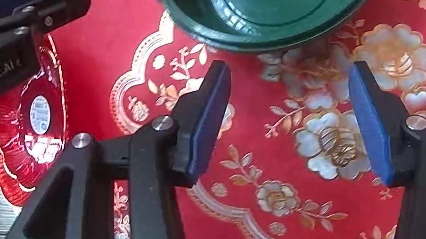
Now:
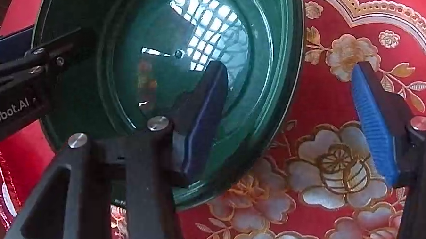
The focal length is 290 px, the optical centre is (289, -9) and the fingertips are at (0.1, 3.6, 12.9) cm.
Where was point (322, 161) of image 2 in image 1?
[380, 51]
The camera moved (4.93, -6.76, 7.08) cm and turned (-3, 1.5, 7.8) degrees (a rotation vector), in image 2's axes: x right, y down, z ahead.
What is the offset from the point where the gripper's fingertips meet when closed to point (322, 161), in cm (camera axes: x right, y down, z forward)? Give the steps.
In image 1: (380, 51)
Lens distortion: too large to triangulate
Depth ≈ 13.6 cm
Right of the camera ≈ 1.8 cm
Down from the camera ≈ 9.1 cm
Offset = (right, down, depth) − fingertips = (1.8, 9.1, 13.6) − (0.1, 3.6, 12.9) = (1.7, 5.5, 0.7) cm
Between the fingers? no
